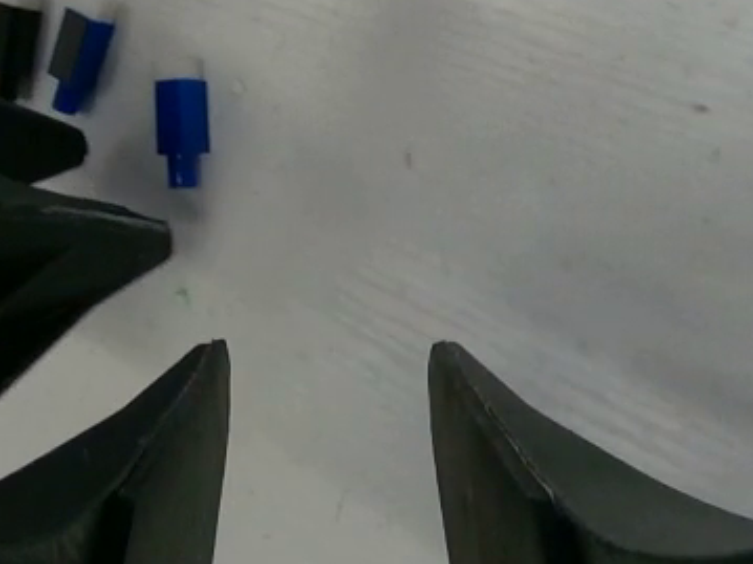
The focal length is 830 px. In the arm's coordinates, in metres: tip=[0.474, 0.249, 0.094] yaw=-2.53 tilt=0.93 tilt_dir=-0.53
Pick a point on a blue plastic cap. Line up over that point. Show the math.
Blue plastic cap: pixel (181, 97)
Going straight down, the gripper lands at: (473, 268)
Offset right in the picture ≈ -0.088 m
Offset up in the picture ≈ 0.047 m
Picture right, in the arm's axes = (cos(yaw), sin(yaw)) = (cos(-2.53), sin(-2.53)) = (-0.819, -0.574)
Picture up, in the arm's axes = (-sin(yaw), cos(yaw)) = (0.574, -0.819)
Move = offset right × picture right + offset up × picture up = -0.088 × (-0.819, -0.574) + 0.047 × (0.574, -0.819) = (0.099, 0.012) m
New position = tip + move = (0.474, 0.249) + (0.099, 0.012) = (0.573, 0.261) m
Distance to move = √(0.099² + 0.012²) = 0.100 m
Lined up to begin with (within 0.02 m)? 0.100 ≥ 0.02, so no
